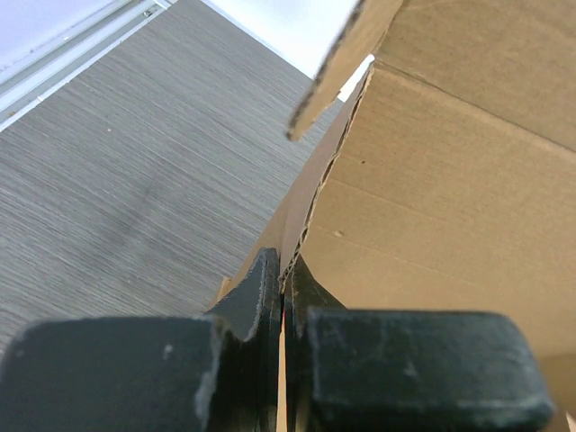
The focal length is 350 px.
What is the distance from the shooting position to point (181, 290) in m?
0.279

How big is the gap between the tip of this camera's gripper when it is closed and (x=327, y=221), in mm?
50

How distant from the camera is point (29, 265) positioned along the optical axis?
0.240 metres

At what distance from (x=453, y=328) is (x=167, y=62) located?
415 mm

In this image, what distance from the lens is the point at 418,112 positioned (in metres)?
0.143

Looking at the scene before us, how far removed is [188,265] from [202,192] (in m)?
0.072

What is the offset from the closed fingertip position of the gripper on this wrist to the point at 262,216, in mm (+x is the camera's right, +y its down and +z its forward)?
(-23, -20, 197)

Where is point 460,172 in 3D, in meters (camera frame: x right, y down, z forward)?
(0.080, -0.021, 0.164)

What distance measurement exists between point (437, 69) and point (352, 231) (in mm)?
93

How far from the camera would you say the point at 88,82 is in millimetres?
324

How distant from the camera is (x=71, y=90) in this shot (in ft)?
1.025

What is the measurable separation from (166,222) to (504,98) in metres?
0.253

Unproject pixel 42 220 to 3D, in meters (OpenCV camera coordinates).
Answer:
(-0.180, 0.002, 0.256)

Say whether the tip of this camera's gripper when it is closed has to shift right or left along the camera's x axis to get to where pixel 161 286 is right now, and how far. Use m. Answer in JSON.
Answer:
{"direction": "left", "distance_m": 0.095}

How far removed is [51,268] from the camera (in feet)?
0.804

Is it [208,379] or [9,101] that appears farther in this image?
[9,101]

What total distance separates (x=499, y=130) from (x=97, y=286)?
26.5cm

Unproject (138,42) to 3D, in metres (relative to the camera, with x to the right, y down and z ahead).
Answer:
(-0.160, -0.186, 0.372)

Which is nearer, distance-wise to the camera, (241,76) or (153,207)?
(153,207)

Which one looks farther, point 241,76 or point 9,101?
point 241,76

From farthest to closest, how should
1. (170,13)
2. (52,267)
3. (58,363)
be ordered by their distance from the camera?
(170,13) > (52,267) > (58,363)

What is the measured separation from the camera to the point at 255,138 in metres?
0.387

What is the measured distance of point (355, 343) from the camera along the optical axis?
3.3 centimetres

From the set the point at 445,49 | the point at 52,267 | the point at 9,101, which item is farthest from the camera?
the point at 9,101

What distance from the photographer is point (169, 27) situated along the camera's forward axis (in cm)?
40.3

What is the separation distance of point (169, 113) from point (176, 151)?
0.045m

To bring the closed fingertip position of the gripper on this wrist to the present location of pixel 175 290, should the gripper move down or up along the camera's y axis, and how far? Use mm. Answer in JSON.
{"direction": "down", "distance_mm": 39}
